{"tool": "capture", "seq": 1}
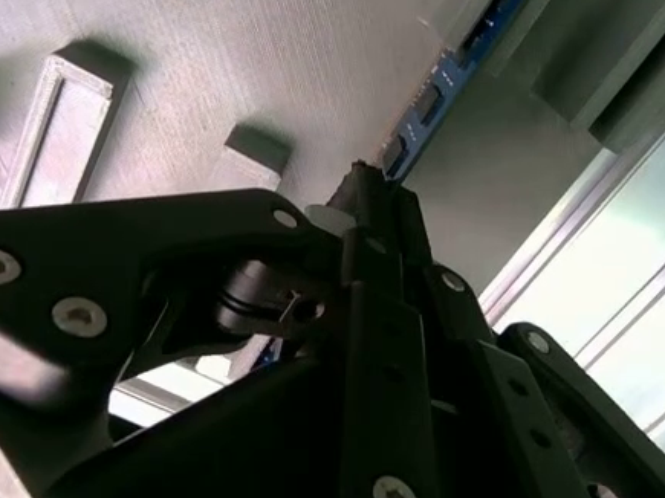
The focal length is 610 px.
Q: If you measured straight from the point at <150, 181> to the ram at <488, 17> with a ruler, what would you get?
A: 101mm
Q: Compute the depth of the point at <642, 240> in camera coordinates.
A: 185mm
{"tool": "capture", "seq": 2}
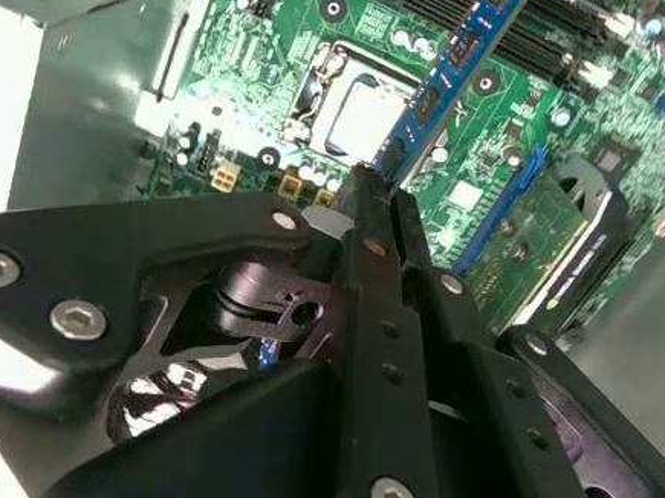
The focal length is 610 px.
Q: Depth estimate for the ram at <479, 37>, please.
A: 163mm
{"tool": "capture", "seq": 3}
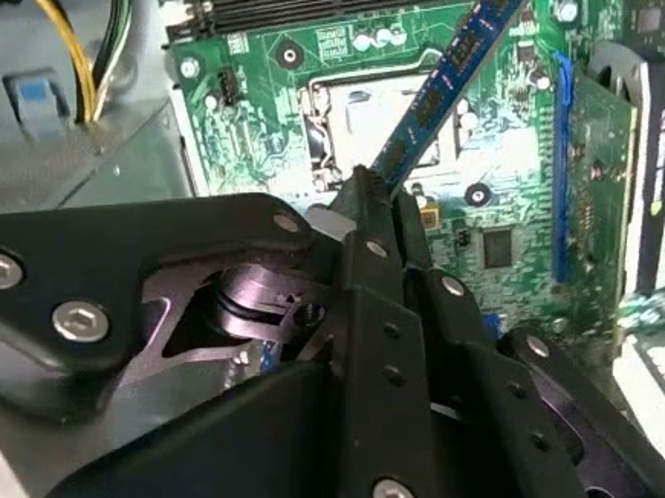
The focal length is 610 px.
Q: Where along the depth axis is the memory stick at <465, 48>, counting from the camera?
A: 166mm
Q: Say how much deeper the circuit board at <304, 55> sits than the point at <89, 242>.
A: 170mm
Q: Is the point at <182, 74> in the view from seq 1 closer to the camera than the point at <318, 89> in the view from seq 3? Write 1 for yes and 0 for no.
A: 1
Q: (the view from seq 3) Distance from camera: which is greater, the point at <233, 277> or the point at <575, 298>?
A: The point at <575, 298>
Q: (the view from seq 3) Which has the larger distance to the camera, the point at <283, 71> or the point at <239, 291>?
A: The point at <283, 71>
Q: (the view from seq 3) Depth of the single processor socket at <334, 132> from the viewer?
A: 265mm
